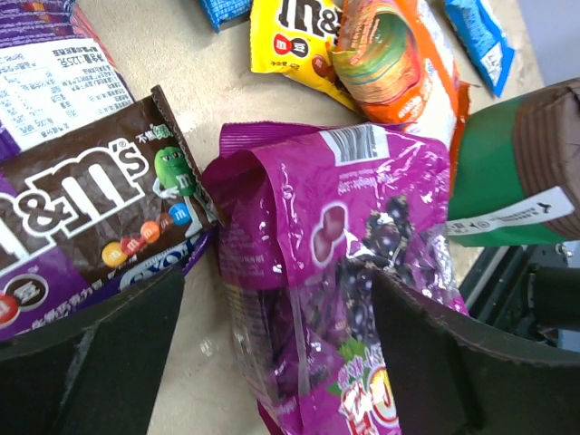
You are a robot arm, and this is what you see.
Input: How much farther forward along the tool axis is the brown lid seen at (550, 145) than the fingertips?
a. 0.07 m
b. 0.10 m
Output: b
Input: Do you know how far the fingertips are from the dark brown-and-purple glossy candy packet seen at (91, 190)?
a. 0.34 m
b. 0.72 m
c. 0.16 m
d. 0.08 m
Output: d
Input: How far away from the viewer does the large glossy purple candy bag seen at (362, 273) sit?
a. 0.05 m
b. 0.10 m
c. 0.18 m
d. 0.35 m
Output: c
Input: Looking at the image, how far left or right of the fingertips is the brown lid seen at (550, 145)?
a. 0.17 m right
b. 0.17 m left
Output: a
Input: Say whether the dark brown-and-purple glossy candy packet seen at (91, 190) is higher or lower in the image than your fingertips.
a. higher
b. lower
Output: a
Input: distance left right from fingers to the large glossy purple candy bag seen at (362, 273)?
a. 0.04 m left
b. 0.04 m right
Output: b
